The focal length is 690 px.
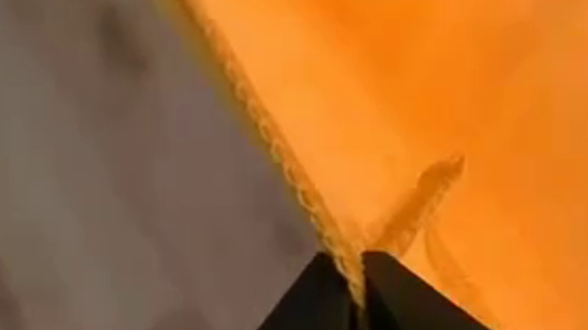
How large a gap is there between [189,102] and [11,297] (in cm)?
11.1

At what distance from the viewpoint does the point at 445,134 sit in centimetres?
22.3

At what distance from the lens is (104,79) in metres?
0.27

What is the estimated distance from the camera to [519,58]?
0.22 metres

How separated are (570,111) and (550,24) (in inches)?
1.11

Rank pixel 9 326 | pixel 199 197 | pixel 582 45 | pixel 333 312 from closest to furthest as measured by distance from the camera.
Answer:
pixel 333 312
pixel 582 45
pixel 199 197
pixel 9 326

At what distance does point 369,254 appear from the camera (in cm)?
10.4

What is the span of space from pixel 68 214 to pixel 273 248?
89mm

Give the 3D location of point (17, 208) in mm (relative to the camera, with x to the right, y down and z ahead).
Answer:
(-114, 18, 282)

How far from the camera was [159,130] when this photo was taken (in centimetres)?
26.2

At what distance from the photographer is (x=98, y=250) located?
0.27 meters

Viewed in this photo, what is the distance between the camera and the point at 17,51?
29.0 cm

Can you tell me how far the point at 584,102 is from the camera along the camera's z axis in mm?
210

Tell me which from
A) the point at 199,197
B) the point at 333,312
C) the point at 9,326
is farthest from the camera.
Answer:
the point at 9,326

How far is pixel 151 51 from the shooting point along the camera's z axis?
0.875 feet

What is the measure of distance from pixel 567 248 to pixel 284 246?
0.303 ft

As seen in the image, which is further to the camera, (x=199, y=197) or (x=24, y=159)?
(x=24, y=159)

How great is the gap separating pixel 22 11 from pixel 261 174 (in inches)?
5.24

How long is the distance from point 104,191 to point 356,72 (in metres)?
0.11

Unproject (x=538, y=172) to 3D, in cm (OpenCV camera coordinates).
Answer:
(7.5, 0.2, 21.2)

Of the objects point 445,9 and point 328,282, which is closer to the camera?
point 328,282

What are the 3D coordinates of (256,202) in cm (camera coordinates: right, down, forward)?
(-1.3, 1.3, 24.6)

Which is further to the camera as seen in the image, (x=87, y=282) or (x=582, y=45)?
(x=87, y=282)
